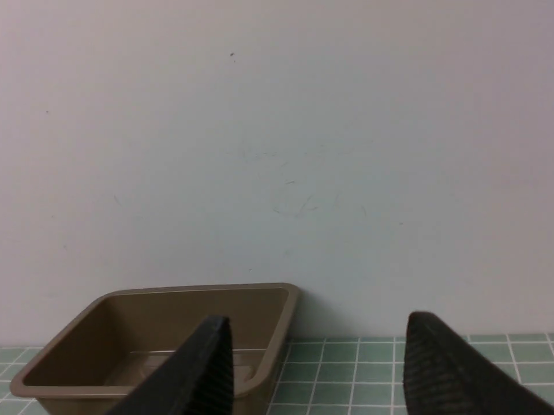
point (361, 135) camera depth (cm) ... 62.9
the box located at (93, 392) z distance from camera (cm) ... 57.6
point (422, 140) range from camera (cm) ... 61.5
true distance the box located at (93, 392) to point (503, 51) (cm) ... 57.8
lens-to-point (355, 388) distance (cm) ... 63.2
